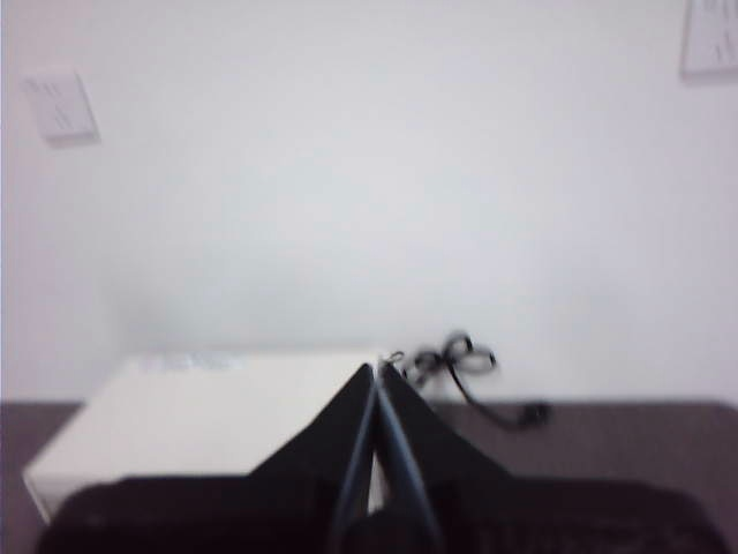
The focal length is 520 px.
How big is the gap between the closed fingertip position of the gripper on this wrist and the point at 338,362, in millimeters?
538

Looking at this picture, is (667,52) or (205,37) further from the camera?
(205,37)

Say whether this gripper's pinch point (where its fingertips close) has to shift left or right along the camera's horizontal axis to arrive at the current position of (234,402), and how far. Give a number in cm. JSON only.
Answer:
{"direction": "left", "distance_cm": 16.7}

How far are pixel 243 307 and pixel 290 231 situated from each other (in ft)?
0.542

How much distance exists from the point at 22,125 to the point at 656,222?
3.066 ft

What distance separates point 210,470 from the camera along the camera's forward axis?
506 mm

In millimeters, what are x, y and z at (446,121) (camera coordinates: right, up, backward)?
(93, 208, -706)

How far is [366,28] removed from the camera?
0.670 metres

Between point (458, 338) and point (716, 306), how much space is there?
0.381 meters

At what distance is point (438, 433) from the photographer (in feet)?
0.306

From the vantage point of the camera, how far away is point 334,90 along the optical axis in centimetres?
70.6

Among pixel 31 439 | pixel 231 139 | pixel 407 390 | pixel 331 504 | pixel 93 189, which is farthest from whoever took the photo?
pixel 31 439

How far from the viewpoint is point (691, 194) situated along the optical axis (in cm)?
70.8

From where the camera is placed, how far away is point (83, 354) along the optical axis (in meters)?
0.951

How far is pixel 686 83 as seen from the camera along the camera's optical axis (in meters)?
0.653

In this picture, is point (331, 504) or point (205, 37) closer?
point (331, 504)

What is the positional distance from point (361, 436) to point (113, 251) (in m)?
0.874

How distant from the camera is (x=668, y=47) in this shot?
638 millimetres

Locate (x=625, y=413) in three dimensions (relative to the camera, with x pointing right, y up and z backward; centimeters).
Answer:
(39.0, -21.9, -82.3)

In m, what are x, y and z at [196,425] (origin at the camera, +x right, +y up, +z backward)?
(-0.199, -0.165, -0.571)

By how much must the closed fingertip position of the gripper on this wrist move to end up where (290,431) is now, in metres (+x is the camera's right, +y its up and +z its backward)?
(-0.093, -0.134, -0.421)

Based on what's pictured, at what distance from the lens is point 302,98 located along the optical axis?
28.19 inches

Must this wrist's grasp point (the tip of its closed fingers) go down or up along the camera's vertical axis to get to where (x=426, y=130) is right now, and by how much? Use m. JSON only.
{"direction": "up", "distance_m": 0.227}

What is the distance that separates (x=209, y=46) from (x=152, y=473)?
536 millimetres

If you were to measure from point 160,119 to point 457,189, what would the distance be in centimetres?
43.8

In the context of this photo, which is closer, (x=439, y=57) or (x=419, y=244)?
(x=439, y=57)

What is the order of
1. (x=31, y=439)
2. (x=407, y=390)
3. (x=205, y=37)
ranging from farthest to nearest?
(x=31, y=439) > (x=205, y=37) > (x=407, y=390)
